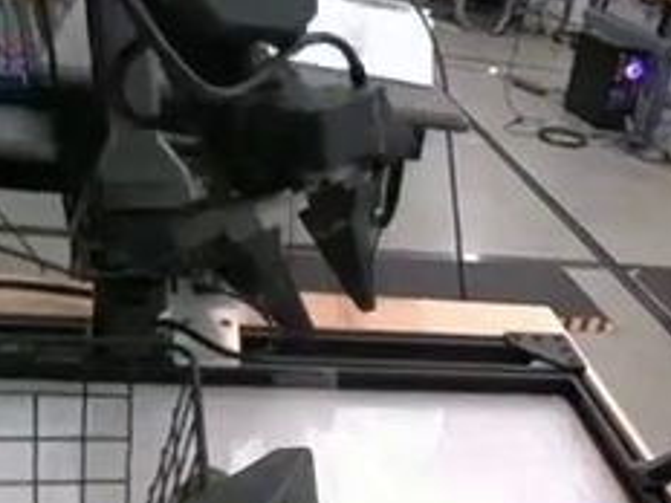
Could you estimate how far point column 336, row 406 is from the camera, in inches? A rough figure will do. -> around 29 in
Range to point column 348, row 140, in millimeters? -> around 503 mm
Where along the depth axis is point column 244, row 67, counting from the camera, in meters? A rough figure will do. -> around 0.51 m
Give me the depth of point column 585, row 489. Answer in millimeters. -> around 669 mm
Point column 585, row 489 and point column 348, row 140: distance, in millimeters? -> around 338 mm
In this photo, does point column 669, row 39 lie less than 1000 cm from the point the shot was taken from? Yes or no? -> yes
